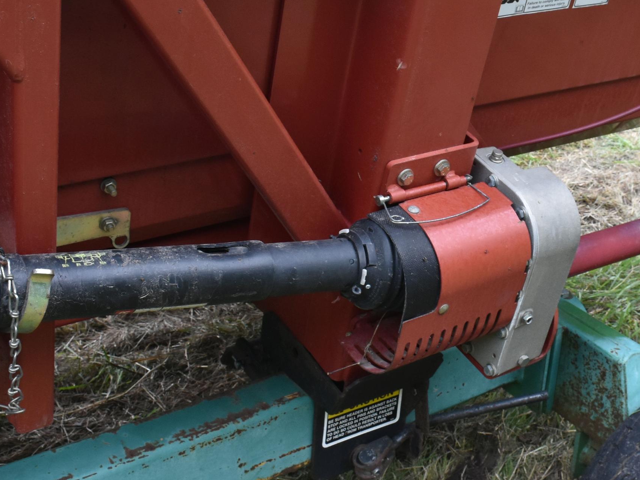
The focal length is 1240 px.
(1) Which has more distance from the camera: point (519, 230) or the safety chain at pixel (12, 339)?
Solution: point (519, 230)
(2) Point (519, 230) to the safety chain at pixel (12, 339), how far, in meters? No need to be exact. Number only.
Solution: 0.70
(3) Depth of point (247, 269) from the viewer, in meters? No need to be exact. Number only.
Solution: 1.57
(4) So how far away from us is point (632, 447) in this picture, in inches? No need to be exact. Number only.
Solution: 80
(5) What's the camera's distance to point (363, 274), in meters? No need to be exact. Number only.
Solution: 1.66
